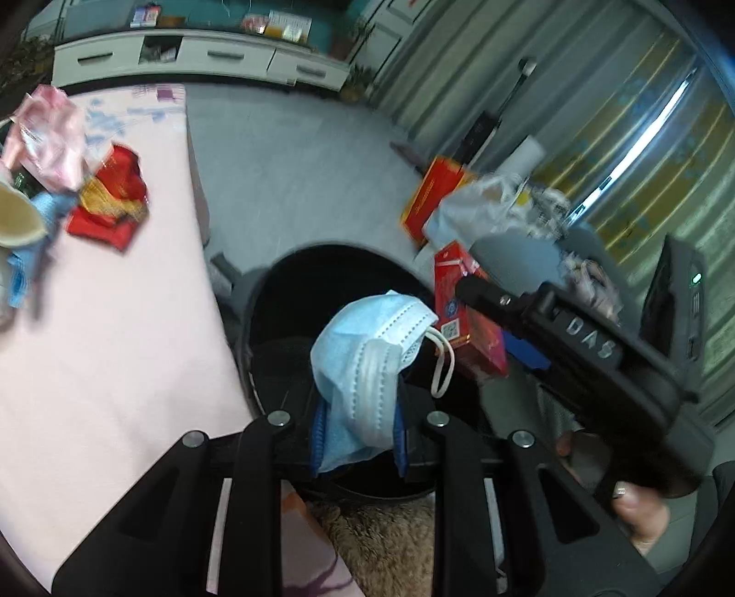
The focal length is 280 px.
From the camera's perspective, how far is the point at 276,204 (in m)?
0.875

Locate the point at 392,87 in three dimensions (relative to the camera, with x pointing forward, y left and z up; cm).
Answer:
(201.8, -30.7, 187.0)

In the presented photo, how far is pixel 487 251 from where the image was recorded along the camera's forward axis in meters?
0.581

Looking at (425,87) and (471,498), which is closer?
(471,498)

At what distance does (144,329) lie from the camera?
0.130m

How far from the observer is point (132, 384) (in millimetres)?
111

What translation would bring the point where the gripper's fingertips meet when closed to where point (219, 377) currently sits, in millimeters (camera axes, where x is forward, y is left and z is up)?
(10, 78, -12)

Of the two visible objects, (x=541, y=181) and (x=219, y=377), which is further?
(x=541, y=181)

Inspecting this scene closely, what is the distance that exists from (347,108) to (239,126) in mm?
1182

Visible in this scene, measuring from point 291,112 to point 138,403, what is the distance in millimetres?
1716

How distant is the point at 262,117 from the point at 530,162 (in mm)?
1464

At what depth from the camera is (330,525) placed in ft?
0.495

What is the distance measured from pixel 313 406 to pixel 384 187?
1.352 meters

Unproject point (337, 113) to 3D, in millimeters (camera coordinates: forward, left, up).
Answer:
(1687, 147, 1277)

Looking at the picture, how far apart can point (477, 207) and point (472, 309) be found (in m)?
0.752

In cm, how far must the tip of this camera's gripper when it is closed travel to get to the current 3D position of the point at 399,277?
16.2

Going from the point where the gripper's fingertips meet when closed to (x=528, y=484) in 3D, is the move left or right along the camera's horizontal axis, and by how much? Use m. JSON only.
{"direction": "right", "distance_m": 0.040}

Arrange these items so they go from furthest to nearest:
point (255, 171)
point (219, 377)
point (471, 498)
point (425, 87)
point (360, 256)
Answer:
1. point (425, 87)
2. point (255, 171)
3. point (360, 256)
4. point (219, 377)
5. point (471, 498)

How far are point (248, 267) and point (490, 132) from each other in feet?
4.993

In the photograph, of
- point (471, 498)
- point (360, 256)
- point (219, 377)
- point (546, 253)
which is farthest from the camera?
point (546, 253)

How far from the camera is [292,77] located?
1.418m

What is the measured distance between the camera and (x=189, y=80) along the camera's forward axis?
107.9 cm

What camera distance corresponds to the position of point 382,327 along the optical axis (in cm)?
10.4

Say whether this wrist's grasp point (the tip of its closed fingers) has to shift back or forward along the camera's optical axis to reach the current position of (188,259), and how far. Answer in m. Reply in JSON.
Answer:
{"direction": "forward", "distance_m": 0.040}

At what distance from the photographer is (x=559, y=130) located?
1157 millimetres

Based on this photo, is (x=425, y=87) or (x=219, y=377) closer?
(x=219, y=377)

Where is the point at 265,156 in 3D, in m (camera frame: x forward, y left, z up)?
(1.002, 0.374, 0.561)
